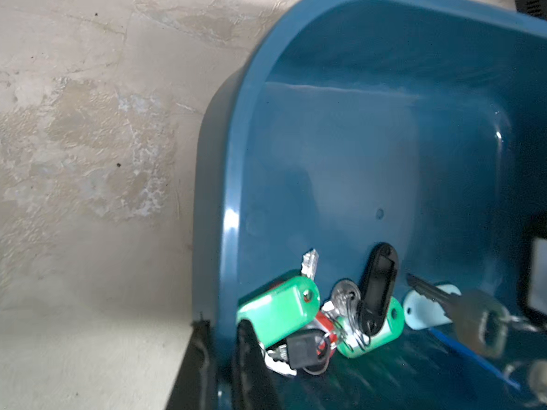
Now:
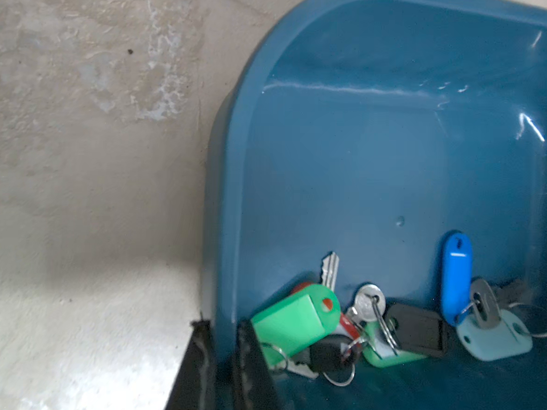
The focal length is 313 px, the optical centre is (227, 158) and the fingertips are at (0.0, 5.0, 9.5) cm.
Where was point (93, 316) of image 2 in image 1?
[98, 408]
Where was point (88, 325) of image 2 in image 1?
out of view
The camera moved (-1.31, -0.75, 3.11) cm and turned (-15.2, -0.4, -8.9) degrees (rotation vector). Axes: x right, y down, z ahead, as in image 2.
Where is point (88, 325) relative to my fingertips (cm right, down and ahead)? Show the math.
In image 1: out of view, so can't triangulate
Depth by eye ≈ 13.2 cm
Right of the camera ≈ -5.9 cm
Down from the camera ≈ 6.6 cm
From the fingertips = (right, down, depth) − fingertips = (-5.9, 6.6, 13.2) − (0.0, 5.0, 9.5) = (-5.9, 1.6, 3.7) cm
Between the fingers? no
